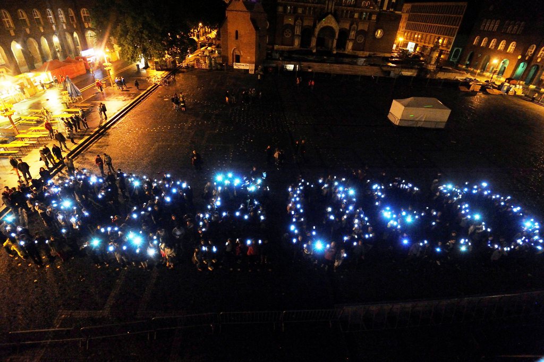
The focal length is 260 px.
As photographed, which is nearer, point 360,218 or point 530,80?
point 360,218

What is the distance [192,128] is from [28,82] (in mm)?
19625

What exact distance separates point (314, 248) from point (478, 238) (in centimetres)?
731

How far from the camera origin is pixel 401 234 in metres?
10.9

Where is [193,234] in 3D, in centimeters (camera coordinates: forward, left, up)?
(1114, 332, -225)

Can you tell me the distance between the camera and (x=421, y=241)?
10.9 meters

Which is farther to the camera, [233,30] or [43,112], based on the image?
[233,30]

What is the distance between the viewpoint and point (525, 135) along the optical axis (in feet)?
78.6

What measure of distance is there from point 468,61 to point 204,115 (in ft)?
194

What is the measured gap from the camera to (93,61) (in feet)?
119

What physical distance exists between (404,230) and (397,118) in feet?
50.3

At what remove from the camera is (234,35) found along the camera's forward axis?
39812 millimetres

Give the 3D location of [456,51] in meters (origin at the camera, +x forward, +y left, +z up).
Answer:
(58.06, -40.60, 28.47)

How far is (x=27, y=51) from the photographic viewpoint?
32125 millimetres

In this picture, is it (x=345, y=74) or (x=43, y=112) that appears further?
(x=345, y=74)

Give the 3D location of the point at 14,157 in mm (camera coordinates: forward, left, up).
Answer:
(16703, 16331, 1483)

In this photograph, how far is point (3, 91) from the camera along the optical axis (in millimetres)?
22719

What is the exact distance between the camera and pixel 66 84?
24625mm

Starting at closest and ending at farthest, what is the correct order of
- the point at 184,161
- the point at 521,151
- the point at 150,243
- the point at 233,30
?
the point at 150,243 → the point at 184,161 → the point at 521,151 → the point at 233,30

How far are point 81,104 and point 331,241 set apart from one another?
26.2 metres

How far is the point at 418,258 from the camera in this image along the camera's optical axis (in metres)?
10.6

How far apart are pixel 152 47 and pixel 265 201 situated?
99.9 feet

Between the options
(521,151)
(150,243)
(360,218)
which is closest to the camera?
(150,243)
